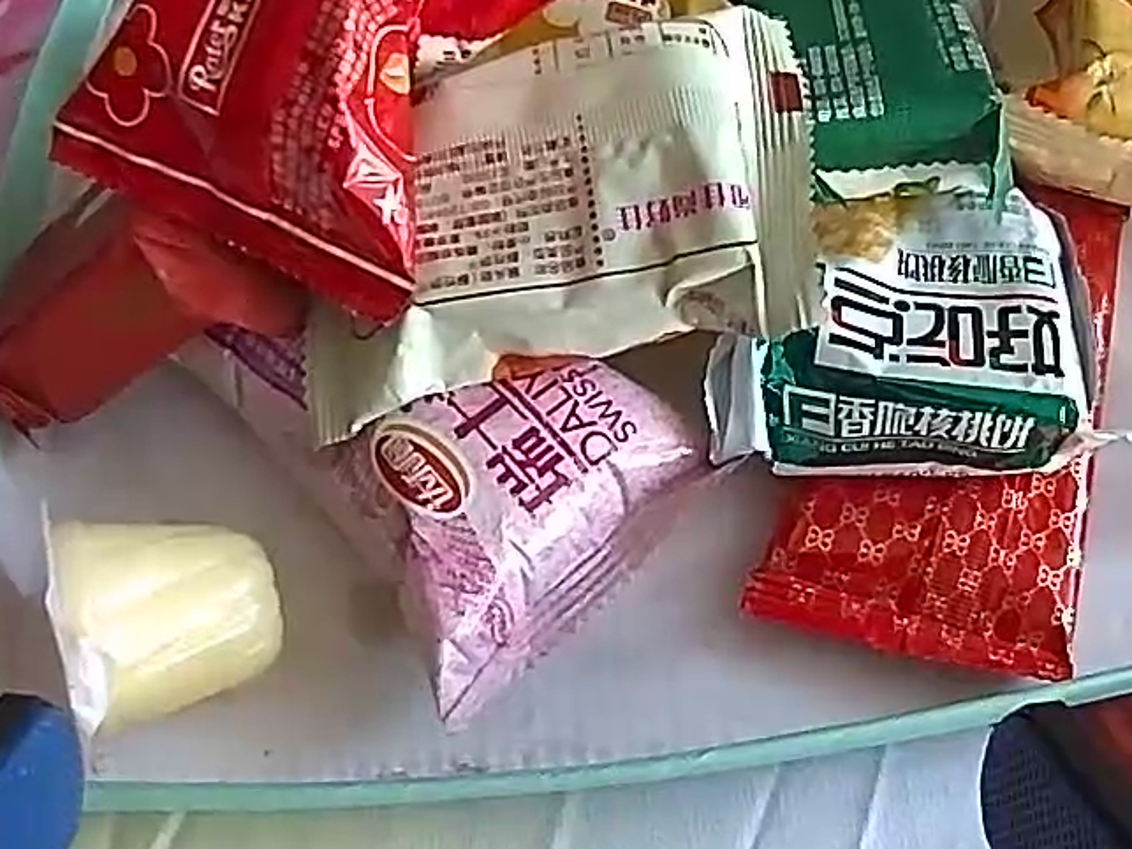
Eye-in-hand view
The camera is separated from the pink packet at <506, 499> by 167 mm.
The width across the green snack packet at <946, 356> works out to 43 mm.
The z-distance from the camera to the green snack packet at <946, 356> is 166 mm.
